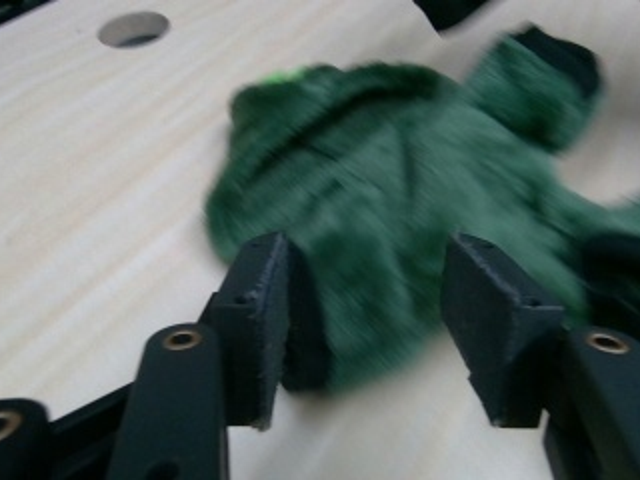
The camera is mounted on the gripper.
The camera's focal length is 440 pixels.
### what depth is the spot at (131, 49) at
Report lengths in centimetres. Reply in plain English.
Seen from the camera, the spot at (131, 49) lies at a depth of 29.6 centimetres.

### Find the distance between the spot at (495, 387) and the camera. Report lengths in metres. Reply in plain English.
From where the picture was taken, the spot at (495, 387) is about 0.078 metres away.

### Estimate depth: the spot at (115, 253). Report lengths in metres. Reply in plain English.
The spot at (115, 253) appears at a camera distance of 0.198 metres.

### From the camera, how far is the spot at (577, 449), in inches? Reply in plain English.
The z-distance from the camera to the spot at (577, 449) is 2.6 inches.

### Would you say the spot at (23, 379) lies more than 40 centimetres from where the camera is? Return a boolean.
false

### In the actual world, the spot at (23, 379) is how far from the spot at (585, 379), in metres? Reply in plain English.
The distance from the spot at (23, 379) to the spot at (585, 379) is 0.186 metres.

